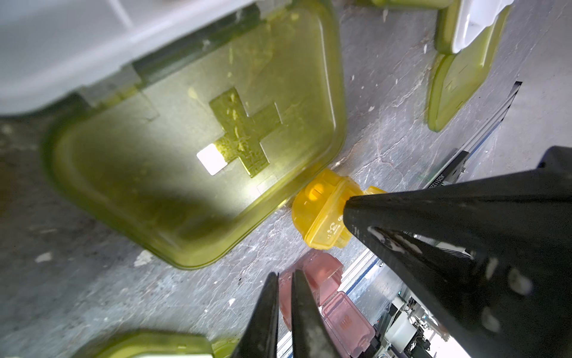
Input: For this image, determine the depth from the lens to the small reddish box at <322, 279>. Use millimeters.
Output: 155 millimeters
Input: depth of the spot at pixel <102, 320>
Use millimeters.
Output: 82 millimeters
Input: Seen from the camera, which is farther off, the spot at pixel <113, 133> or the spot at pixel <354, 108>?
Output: the spot at pixel <354, 108>
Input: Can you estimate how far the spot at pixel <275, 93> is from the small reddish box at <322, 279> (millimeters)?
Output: 135 millimeters
